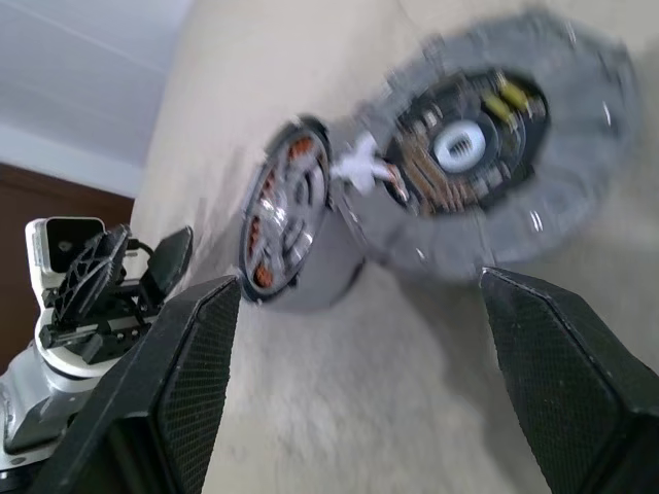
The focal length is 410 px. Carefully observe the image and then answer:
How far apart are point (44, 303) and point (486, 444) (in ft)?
0.921

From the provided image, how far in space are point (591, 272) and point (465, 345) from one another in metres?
0.043

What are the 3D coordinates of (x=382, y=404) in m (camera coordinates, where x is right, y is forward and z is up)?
(0.022, 0.155, -0.061)

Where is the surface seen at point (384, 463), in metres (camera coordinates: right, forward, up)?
(0.022, 0.149, -0.080)

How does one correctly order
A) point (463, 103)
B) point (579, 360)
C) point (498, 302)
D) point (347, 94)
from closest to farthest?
point (579, 360) → point (498, 302) → point (463, 103) → point (347, 94)

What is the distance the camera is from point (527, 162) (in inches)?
4.02

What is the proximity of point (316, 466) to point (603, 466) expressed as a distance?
0.471 feet

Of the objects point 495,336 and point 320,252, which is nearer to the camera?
point 495,336

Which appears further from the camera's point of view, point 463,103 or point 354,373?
point 354,373

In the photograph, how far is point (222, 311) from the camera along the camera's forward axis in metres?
0.089

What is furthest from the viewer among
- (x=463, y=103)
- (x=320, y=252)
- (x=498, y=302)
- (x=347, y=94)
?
(x=347, y=94)

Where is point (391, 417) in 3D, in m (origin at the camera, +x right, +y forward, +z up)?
(0.025, 0.150, -0.063)

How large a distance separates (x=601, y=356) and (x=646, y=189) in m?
0.055

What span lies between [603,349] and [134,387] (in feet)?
0.242

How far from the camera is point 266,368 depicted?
0.235 meters

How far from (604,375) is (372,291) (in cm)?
11.5

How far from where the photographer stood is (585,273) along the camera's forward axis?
0.339 feet

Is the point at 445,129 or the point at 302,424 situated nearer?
the point at 445,129

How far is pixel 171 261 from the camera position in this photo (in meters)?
0.282

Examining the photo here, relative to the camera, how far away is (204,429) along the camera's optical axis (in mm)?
76

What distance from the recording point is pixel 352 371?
173 millimetres

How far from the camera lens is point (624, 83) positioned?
94mm

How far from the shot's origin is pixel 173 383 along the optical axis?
0.204ft
